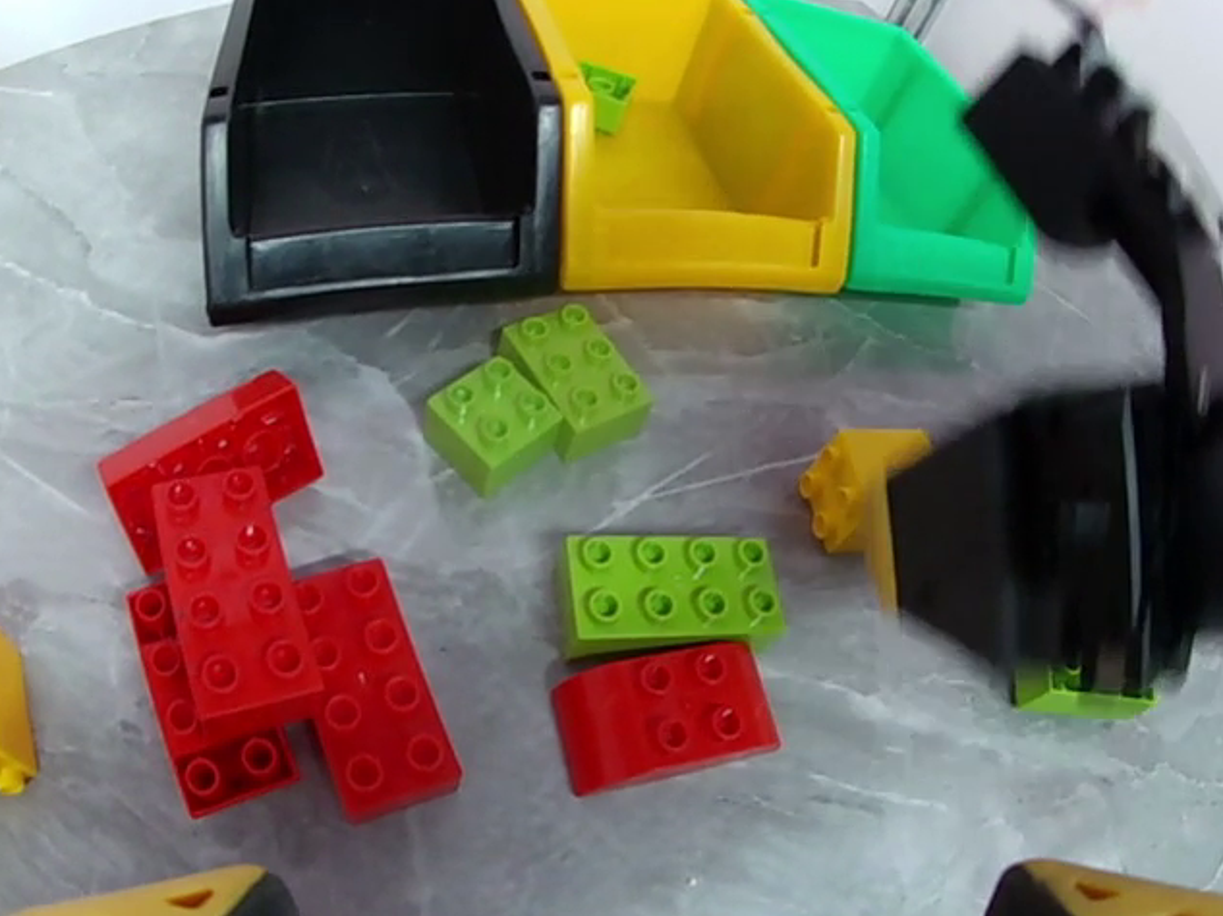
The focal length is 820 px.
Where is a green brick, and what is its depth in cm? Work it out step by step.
Position in the image: (671, 590)
Opposite edges: (560, 597), (778, 586)
Size in the image = √((778 - 560)² + (597 - 586)²) = 218 px
Physical size ≈ 6.6 cm
Distance from the camera = focal length · physical size / size in the image = 820 · 6.6 / 218 = 24.8 cm
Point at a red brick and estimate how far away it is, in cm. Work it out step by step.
Position in the image: (667, 714)
Opposite edges: (561, 736), (765, 691)
Size in the image = √((765 - 561)² + (736 - 691)²) = 209 px
Physical size ≈ 5.9 cm
Distance from the camera = focal length · physical size / size in the image = 820 · 5.9 / 209 = 23.1 cm
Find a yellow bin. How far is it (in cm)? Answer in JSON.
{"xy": [690, 167], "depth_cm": 37.0}
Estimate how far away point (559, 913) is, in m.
0.197
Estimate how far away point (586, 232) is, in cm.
26.6
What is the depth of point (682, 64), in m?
0.378
